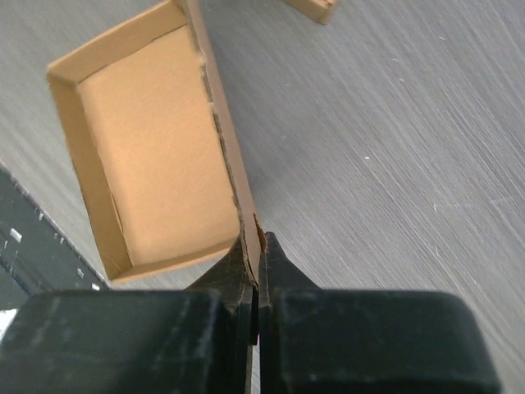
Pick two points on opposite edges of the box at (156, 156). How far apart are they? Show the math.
Actual size ≈ 21.1 cm
Edges: (118, 25), (188, 264)
Apparent size = √((188 − 118)² + (264 − 25)²) = 249 px
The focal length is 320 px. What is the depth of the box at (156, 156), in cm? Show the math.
Distance from the camera = focal length × actual size ÷ apparent size = 320 × 21.1 ÷ 249 = 27.1 cm
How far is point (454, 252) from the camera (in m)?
0.354
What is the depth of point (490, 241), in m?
0.358
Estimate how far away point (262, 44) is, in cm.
32.2
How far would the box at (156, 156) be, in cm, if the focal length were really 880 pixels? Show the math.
Distance from the camera = focal length × actual size ÷ apparent size = 880 × 21.1 ÷ 249 = 74.6 cm
